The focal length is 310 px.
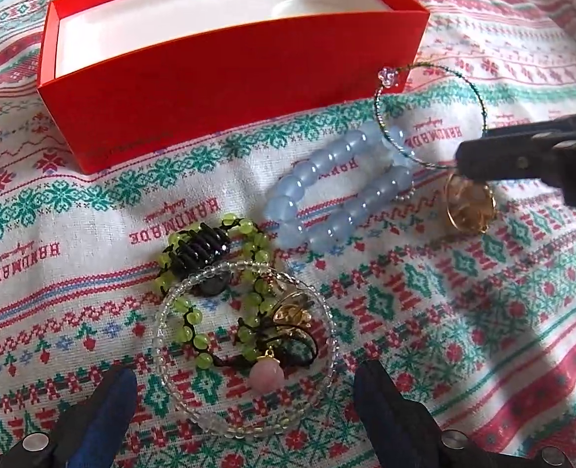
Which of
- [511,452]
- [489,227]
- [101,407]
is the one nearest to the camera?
[101,407]

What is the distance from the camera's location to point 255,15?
6.30 inches

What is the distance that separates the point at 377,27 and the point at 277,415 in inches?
6.61

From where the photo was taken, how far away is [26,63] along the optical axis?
17.3 centimetres

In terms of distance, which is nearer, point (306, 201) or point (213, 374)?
point (213, 374)

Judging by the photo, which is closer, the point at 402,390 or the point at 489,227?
the point at 402,390

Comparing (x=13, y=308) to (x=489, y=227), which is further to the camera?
(x=489, y=227)

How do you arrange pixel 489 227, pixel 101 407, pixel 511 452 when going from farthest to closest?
pixel 489 227, pixel 511 452, pixel 101 407

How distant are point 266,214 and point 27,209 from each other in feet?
0.35

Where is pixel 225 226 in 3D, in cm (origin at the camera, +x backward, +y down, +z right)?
(-14.1, -0.3, -2.4)

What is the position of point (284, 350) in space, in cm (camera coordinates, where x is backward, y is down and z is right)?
(-12.2, 4.0, -0.1)

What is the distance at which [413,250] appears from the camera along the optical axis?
0.476 feet

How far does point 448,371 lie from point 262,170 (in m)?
0.11

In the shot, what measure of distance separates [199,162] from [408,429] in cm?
13.0

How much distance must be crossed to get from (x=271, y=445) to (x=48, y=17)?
21.5cm

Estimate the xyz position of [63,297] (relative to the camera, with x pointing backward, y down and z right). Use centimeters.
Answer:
(-11.6, 2.3, -8.4)

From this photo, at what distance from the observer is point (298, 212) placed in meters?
0.15

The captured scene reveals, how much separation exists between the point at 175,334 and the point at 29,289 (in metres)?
0.06

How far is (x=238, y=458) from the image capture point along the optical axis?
0.10 m

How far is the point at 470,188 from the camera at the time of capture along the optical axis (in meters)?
0.15

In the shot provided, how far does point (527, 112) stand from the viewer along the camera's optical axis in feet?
0.66

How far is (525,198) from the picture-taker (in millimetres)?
164

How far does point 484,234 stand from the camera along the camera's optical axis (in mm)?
150
